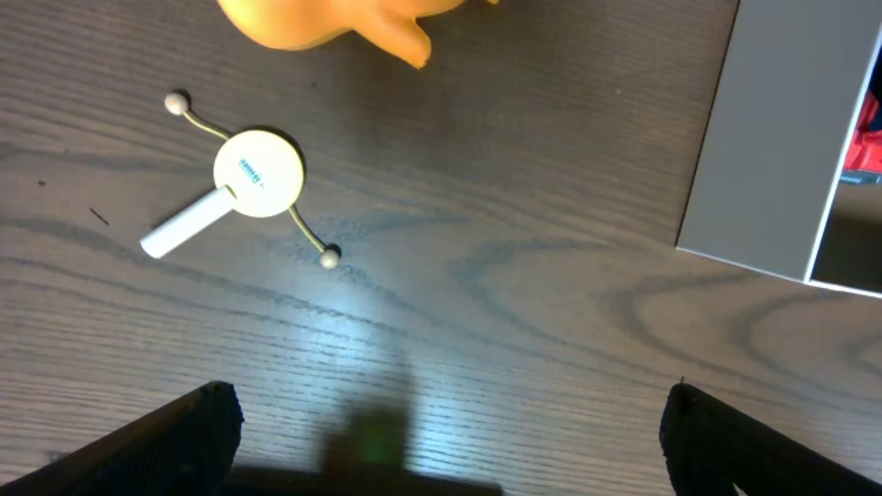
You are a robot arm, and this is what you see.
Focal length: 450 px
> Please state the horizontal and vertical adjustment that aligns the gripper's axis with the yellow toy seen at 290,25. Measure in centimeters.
Move the gripper 7.2 cm to the left and 7.4 cm up.
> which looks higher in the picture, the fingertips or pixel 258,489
In the picture, the fingertips appear higher than pixel 258,489.
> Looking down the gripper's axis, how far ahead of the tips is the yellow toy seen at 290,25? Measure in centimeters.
The yellow toy seen at 290,25: 16.4 cm.
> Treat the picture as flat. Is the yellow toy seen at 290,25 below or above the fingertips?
The yellow toy seen at 290,25 appears above the fingertips in the picture.
